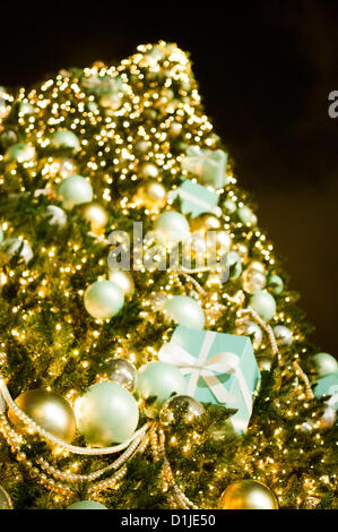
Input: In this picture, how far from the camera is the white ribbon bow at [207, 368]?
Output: The camera is 141.2cm from the white ribbon bow at [207, 368].
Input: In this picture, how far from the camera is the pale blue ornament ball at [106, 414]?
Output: The camera is 117.9cm from the pale blue ornament ball at [106, 414].
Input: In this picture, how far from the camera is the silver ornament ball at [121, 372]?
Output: The camera is 129.2cm from the silver ornament ball at [121, 372].
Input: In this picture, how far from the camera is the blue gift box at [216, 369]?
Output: The camera is 139.5cm from the blue gift box at [216, 369].
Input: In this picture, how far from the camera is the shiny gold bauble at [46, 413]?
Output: The camera is 113.8cm from the shiny gold bauble at [46, 413].
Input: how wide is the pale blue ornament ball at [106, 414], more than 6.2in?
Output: No
